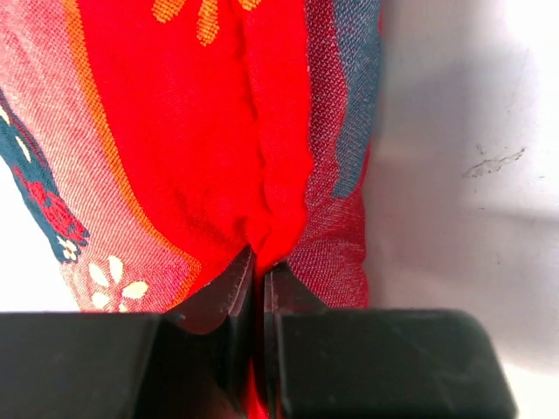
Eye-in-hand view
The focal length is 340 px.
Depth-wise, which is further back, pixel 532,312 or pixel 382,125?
Pixel 382,125
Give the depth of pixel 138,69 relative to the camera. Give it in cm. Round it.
~15 cm
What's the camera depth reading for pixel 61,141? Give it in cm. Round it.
~16 cm
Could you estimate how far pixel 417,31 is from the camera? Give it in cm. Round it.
~15 cm
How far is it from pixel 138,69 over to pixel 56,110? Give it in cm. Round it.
~4 cm
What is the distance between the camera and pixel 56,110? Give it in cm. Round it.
~15 cm
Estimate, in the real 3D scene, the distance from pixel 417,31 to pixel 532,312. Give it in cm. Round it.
~13 cm
